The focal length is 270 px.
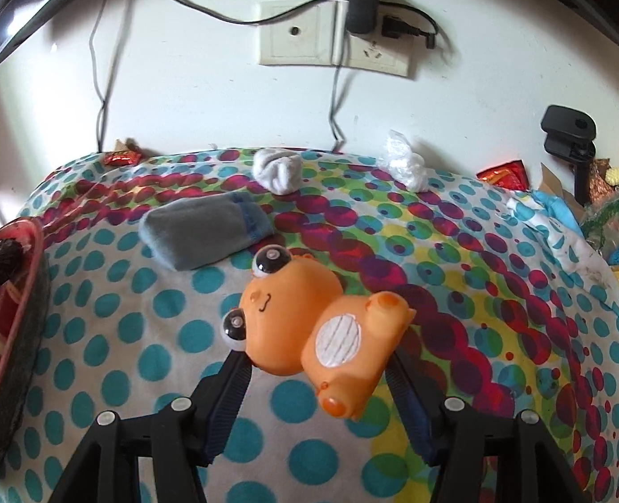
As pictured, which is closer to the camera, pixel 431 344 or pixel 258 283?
pixel 258 283

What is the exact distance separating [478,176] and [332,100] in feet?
0.749

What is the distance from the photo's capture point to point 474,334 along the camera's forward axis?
0.156 m

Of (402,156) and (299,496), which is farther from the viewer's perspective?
(402,156)

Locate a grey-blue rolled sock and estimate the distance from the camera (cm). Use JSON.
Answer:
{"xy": [206, 232], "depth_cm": 19.0}

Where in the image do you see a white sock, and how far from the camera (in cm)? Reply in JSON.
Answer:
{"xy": [278, 168], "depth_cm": 24.9}

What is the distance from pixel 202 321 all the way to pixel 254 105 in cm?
27.1

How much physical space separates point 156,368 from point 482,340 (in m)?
0.212

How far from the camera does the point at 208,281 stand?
0.604 feet

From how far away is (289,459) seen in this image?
0.342ft

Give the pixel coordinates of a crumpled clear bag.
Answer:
[405, 161]

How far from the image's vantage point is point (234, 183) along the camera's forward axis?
27.9 centimetres

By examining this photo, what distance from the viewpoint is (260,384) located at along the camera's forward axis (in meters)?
0.134

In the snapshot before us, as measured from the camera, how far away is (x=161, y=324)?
0.156 metres

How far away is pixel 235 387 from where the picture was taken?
8.6 cm

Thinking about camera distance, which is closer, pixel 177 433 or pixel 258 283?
pixel 177 433

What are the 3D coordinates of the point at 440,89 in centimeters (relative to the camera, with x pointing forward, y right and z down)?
(26.2, 15.5, -20.1)

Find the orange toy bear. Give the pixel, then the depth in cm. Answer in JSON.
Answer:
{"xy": [309, 321], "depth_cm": 9.5}

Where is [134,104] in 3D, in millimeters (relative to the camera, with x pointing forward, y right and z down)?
(296, -254, -220)

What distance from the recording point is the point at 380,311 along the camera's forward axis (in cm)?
8.2

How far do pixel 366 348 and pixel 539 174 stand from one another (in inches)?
17.09
